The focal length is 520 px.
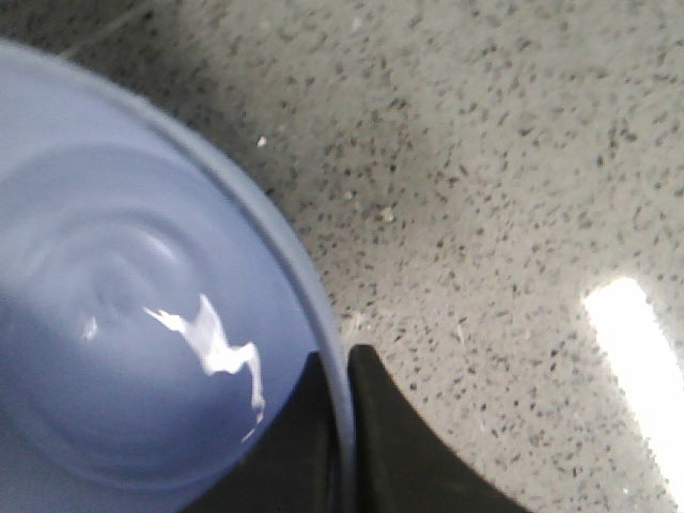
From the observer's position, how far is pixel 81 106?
0.12 m

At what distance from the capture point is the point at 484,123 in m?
0.15

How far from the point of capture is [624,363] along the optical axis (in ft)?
0.53

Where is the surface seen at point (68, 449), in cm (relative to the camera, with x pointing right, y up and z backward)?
(-8.3, -6.1, -15.7)

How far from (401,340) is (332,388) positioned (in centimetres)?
7.3

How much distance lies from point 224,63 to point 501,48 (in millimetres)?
78

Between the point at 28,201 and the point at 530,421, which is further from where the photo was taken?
the point at 530,421

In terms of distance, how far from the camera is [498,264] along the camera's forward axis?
0.16 m

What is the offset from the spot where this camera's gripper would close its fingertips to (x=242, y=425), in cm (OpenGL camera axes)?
(-3.0, -1.9, -3.1)

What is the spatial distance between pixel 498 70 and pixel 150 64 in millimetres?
99

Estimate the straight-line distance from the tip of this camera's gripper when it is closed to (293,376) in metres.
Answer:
0.03

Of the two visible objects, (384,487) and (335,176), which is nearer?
(384,487)

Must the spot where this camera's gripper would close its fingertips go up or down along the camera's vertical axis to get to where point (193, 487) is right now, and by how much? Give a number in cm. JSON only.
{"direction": "down", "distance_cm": 3.7}

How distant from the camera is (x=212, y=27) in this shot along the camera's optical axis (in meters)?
0.15

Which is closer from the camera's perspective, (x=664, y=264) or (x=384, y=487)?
(x=384, y=487)

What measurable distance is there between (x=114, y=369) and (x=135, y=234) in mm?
41

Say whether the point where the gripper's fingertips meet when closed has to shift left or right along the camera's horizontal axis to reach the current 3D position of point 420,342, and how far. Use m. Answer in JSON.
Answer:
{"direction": "right", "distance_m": 0.023}

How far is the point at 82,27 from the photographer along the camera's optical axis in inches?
5.91

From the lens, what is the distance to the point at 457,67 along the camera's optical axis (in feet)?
0.49

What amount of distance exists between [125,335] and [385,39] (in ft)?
0.37

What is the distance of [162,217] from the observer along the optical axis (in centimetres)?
14.4

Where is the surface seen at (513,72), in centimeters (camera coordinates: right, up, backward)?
(4.7, 4.9, -14.8)

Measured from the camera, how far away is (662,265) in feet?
0.51

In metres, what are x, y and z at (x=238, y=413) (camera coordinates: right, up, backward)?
(-0.030, -0.048, -0.149)

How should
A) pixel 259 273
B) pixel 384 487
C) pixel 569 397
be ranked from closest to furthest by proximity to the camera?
pixel 384 487 < pixel 259 273 < pixel 569 397

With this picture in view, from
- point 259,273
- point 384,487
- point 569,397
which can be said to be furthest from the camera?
point 569,397

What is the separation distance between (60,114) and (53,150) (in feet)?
0.04
